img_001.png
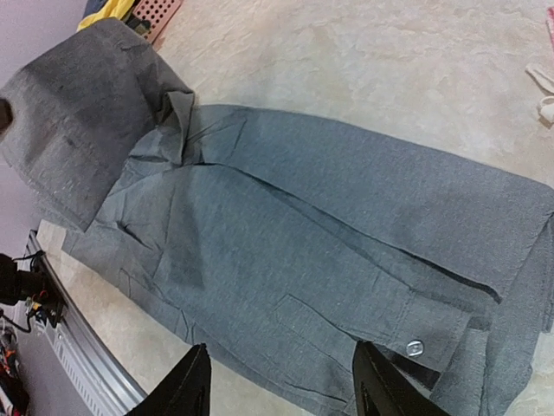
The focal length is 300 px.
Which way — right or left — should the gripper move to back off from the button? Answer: left
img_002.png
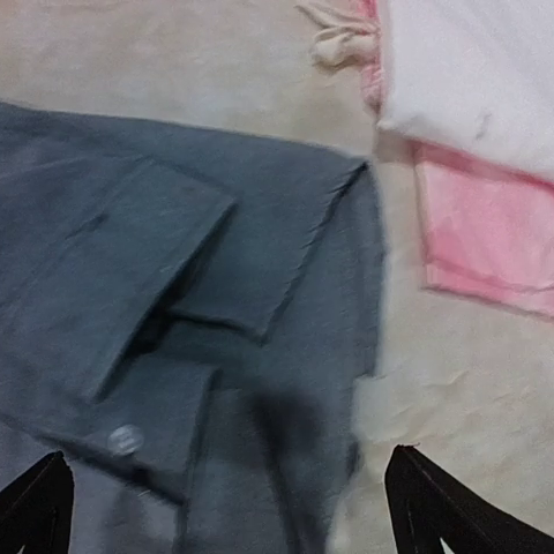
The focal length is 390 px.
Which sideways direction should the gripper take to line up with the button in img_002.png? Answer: left
